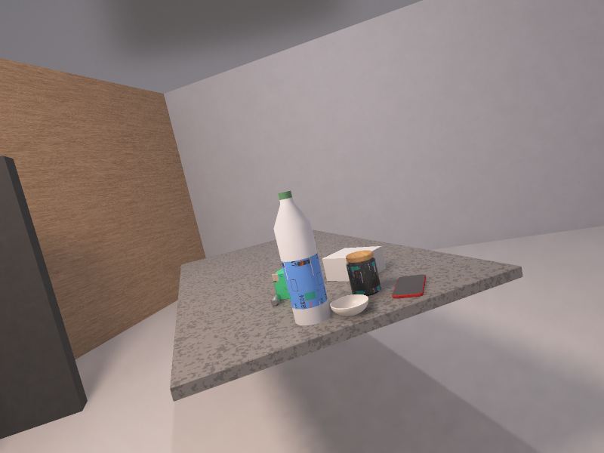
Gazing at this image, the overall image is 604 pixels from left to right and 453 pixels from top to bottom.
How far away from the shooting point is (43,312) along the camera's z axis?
7.089 feet

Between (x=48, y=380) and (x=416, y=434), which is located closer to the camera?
(x=416, y=434)

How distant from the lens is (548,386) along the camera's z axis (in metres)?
1.552

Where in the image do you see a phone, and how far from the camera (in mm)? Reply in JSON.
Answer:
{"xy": [409, 286], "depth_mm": 968}

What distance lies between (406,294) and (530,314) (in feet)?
5.579

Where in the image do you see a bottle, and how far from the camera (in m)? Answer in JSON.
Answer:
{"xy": [300, 263], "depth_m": 0.864}

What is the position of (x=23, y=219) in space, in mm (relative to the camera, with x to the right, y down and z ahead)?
(-1543, -40, 2111)

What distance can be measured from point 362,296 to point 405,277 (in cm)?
19.1

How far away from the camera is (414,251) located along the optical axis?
134.3 centimetres

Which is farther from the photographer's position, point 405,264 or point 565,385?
point 565,385

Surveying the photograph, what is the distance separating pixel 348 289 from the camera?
108.3 centimetres

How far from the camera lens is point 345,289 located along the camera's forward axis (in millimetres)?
1090

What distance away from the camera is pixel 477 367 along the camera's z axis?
1.797m

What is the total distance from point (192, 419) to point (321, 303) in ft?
4.627

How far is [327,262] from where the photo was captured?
120.1cm

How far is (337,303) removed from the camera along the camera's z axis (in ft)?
3.053

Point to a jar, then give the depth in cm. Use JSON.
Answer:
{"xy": [362, 272], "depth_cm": 97.8}

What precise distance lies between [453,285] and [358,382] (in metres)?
1.155

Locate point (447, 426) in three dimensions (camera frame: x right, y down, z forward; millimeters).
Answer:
(554, 764, 1455)

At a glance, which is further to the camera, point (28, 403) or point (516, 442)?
point (28, 403)

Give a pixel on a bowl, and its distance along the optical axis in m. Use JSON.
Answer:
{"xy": [348, 303], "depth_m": 0.934}
